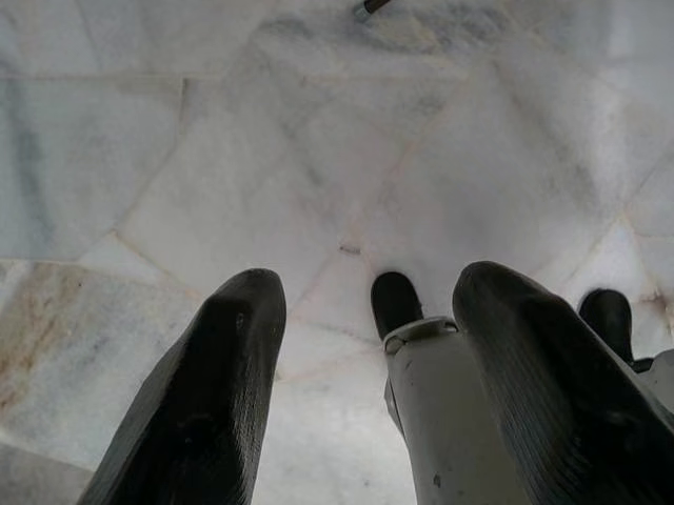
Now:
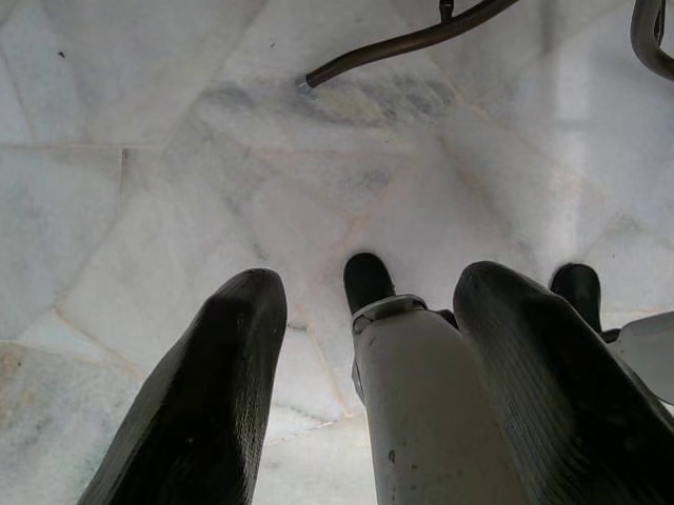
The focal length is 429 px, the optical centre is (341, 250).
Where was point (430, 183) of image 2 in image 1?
[484, 108]
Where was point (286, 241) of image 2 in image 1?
[341, 165]
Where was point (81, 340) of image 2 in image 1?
[138, 262]
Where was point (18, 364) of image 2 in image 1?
[78, 285]
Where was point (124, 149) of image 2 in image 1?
[185, 79]
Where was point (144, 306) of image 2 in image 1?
[200, 229]
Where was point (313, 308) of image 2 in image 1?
[366, 231]
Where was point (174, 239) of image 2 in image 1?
[231, 164]
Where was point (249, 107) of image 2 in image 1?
[306, 37]
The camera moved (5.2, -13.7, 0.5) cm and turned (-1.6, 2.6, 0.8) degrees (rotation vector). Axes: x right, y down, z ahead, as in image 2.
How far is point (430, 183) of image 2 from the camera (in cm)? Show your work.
Match in image 1: (484, 108)
Lens distortion: small
With the camera's turn undone = (484, 108) rotated by (1.6, -2.6, -0.8) degrees = (462, 95)
Shift in y = 95 − 183 = -88 px
Pixels from centre = 95 − 250 = -155 px
Depth = (focal length × move down − pixels from centre × move ahead) ÷ shift = (429 × (-13.7) − (-155) × 0.5) ÷ (-88) = (-5877.3 − (-77.5)) ÷ (-88) = -5799.8 ÷ (-88) = 65.9 cm
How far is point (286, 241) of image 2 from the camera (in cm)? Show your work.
Match in image 1: (341, 165)
Lens distortion: small
With the camera's turn undone = (341, 165) rotated by (1.6, -2.6, -0.8) degrees = (320, 153)
Shift in y = 153 − 241 = -88 px
Pixels from centre = 153 − 250 = -97 px
Depth = (focal length × move down − pixels from centre × move ahead) ÷ shift = (429 × (-13.7) − (-97) × 0.5) ÷ (-88) = (-5877.3 − (-48.5)) ÷ (-88) = -5828.8 ÷ (-88) = 66.2 cm
